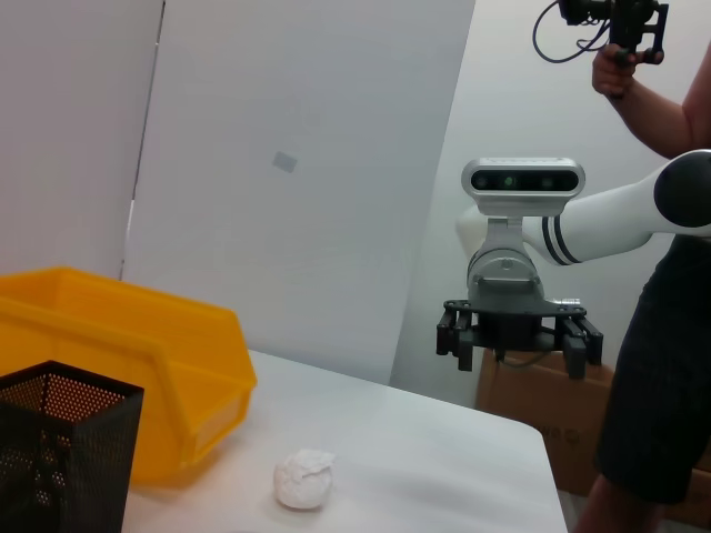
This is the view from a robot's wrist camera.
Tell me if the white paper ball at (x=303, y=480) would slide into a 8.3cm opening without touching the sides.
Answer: Yes
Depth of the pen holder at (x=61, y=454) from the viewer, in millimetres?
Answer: The distance from the camera to the pen holder at (x=61, y=454) is 364mm.
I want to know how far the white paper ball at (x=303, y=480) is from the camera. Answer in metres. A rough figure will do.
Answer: The camera is separated from the white paper ball at (x=303, y=480) by 0.53m.
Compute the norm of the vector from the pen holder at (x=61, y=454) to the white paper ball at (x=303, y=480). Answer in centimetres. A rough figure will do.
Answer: Between the pen holder at (x=61, y=454) and the white paper ball at (x=303, y=480), the distance is 21cm.
